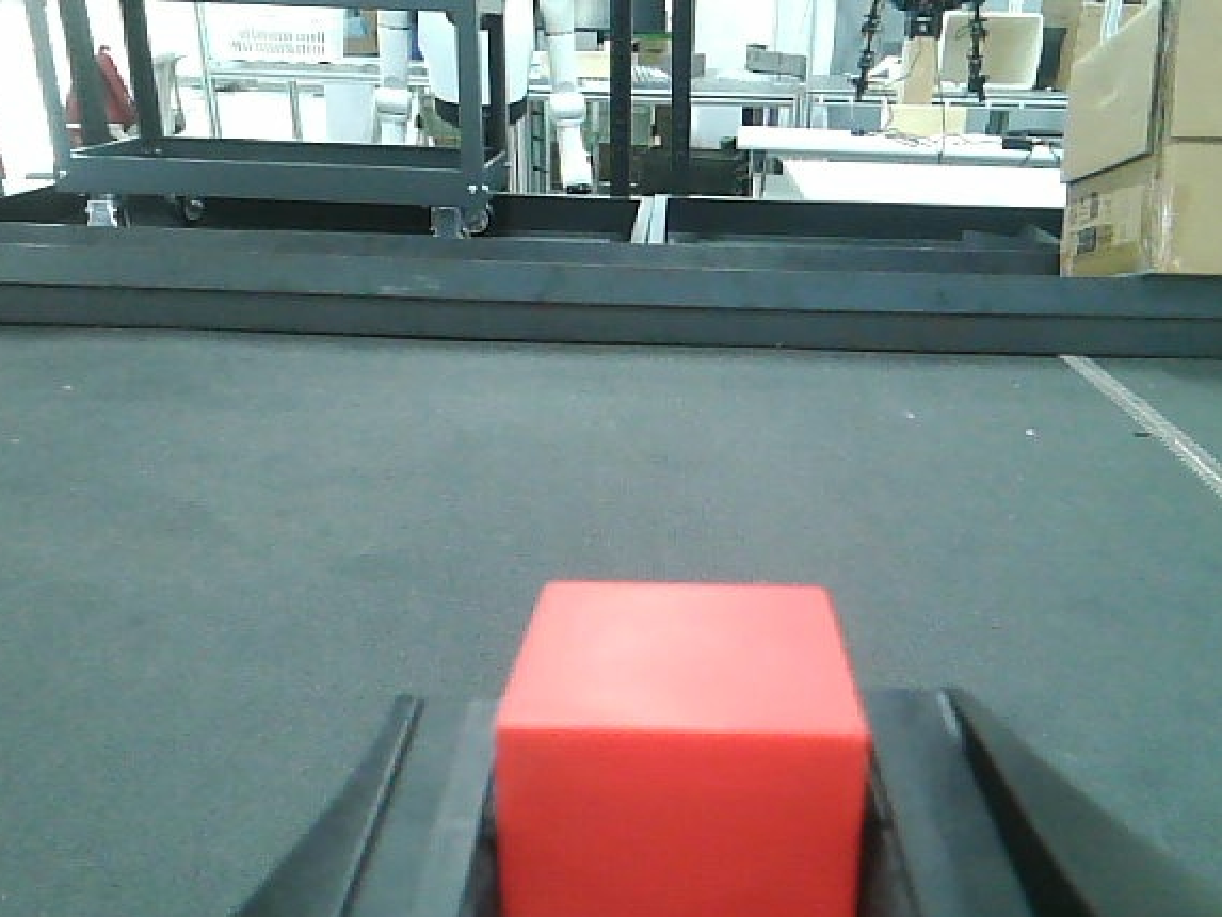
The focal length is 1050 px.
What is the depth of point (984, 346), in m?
1.004
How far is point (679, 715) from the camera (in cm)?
8.9
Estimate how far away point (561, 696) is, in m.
0.092
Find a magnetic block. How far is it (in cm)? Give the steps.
Position in the image: (683, 741)
Edge pixels: (497, 802), (862, 802)
Size in the image = 862 − 497 = 365 px
Actual size ≈ 3.1 cm
Distance = focal length × actual size ÷ size in the image = 1050 × 3.1 ÷ 365 = 8.9 cm
